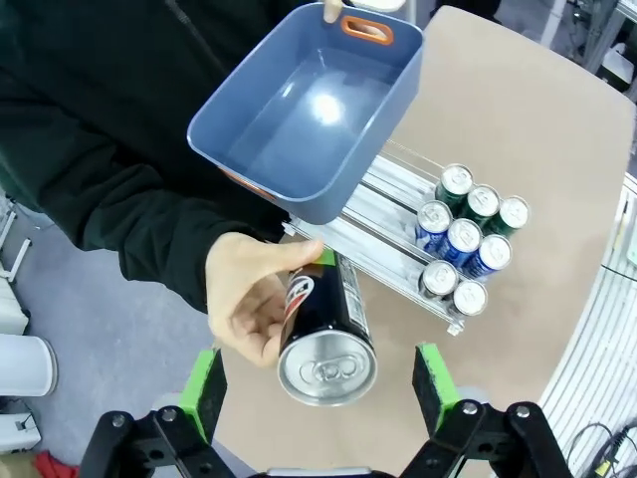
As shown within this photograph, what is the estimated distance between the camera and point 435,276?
51.4 centimetres

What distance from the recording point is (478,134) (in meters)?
0.68

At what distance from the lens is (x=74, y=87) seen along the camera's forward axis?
1.167ft

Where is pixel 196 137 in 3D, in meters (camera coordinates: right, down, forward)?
(-0.151, -0.126, 0.407)

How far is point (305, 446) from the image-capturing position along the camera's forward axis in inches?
23.56

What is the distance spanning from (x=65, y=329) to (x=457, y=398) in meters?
2.38

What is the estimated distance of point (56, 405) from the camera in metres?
1.66

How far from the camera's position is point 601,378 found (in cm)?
61.6

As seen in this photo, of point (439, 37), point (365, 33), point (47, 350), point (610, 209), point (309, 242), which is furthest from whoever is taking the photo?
point (47, 350)

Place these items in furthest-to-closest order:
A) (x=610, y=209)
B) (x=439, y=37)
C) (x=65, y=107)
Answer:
(x=439, y=37) → (x=610, y=209) → (x=65, y=107)

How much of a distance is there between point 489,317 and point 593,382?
0.39 meters

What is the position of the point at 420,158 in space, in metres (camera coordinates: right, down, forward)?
(0.204, -0.166, 0.694)

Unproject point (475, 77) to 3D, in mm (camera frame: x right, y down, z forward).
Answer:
(360, -380, 717)

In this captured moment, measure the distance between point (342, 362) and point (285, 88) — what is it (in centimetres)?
44.0

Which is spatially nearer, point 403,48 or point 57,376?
point 403,48

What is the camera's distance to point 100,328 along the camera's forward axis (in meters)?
1.73

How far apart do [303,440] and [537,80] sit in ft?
3.11

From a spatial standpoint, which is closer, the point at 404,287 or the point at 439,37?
the point at 404,287

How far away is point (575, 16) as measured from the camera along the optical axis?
168.2 centimetres

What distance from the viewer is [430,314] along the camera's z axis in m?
0.62

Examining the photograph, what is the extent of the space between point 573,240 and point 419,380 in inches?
26.12

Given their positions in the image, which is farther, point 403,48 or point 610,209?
point 610,209

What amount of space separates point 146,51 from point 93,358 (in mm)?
1916
